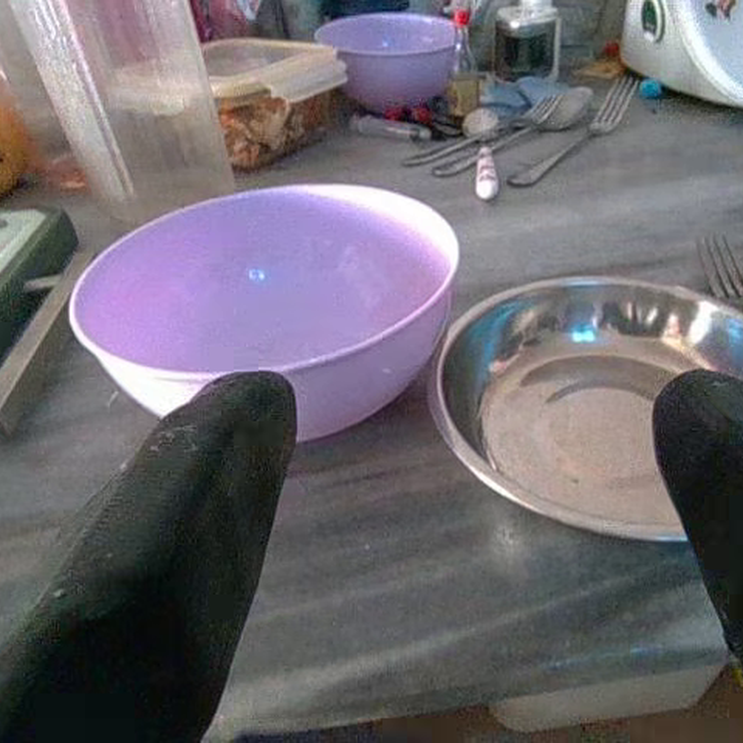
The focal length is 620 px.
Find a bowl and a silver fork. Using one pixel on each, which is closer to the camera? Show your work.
Bowl: at (319, 285), depth ≈ 28.0 cm
Silver fork: at (612, 109), depth ≈ 54.7 cm
Depths: 28.0 < 54.7
Answer: bowl
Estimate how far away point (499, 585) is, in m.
0.190
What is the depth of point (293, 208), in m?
0.283
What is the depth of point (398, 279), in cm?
26.1
